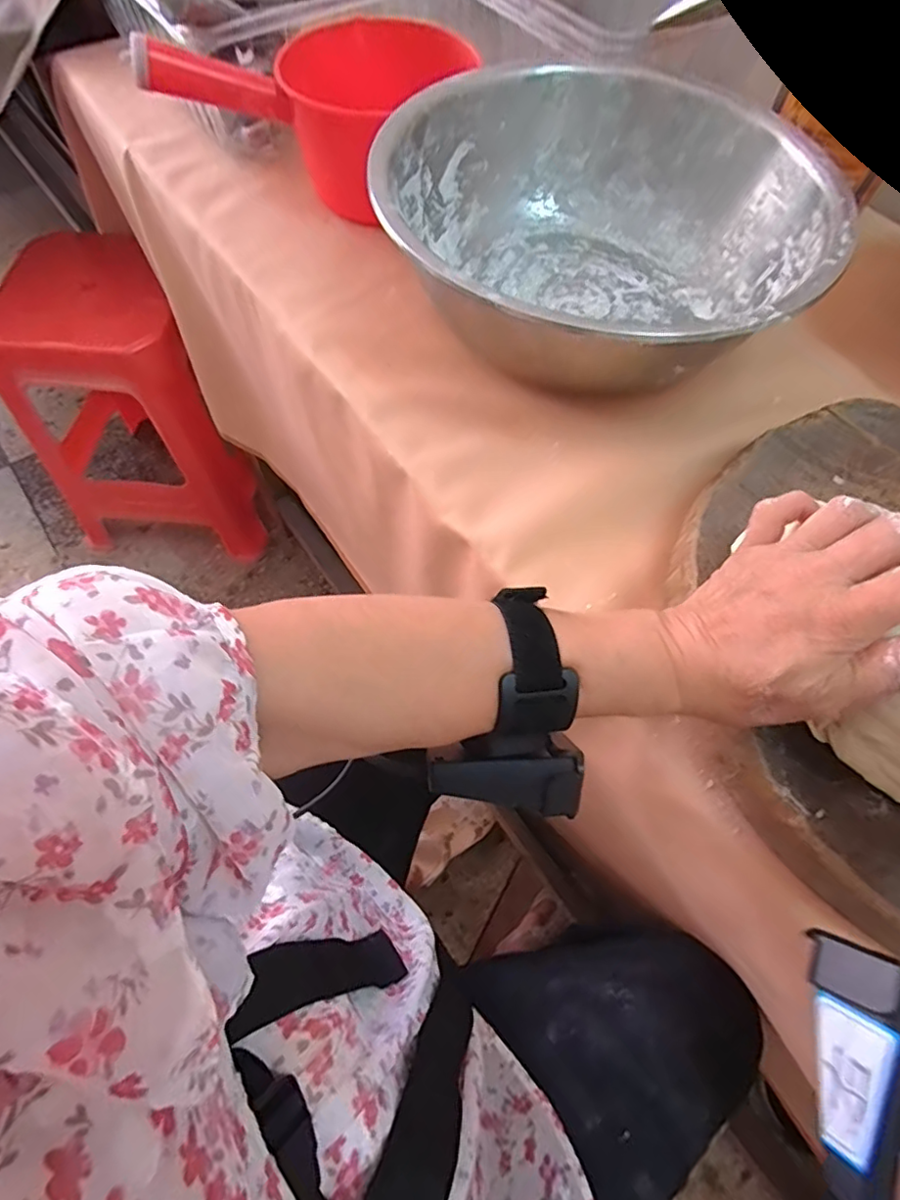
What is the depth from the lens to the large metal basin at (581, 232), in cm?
46.2
